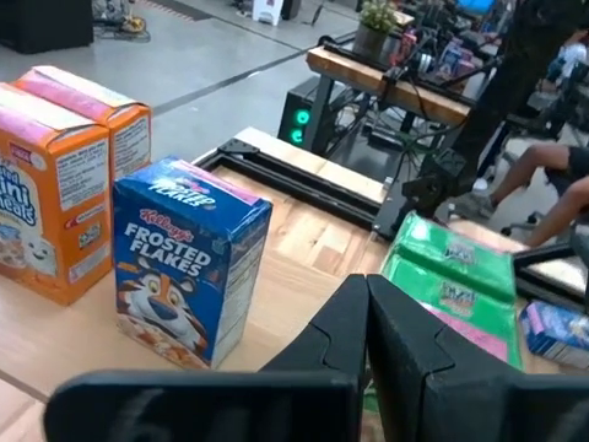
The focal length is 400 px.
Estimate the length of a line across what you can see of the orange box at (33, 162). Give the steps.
True size: about 13.8 cm
Opposite edges: (13, 87), (71, 301)
Size in the image = sqrt((71 - 13)^2 + (301 - 87)^2) = 222 px
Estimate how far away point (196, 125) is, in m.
2.586
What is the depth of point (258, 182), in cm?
74.4
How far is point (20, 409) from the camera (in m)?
0.349
